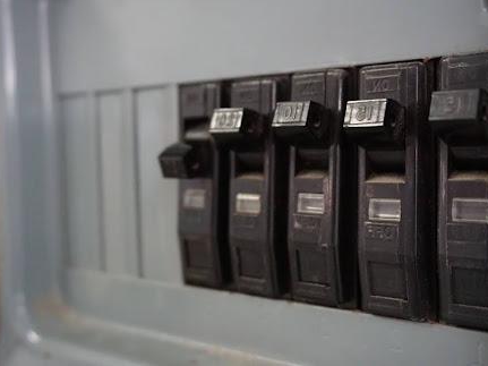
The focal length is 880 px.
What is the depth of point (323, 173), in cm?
23.6
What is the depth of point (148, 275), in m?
0.28
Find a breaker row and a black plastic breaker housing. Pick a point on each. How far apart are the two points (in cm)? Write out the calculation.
Breaker row: at (357, 186), depth ≈ 23.3 cm
Black plastic breaker housing: at (477, 190), depth ≈ 21.2 cm
Offset in the image plane ≈ 2.7 cm
Depth offset = 23.3 − 21.2 = 2.1 cm
Straight-line distance = √(offset in the image plane² + depth offset²) = √(2.7² + 2.1²) = 3.4 cm
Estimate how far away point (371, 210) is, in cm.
22.6
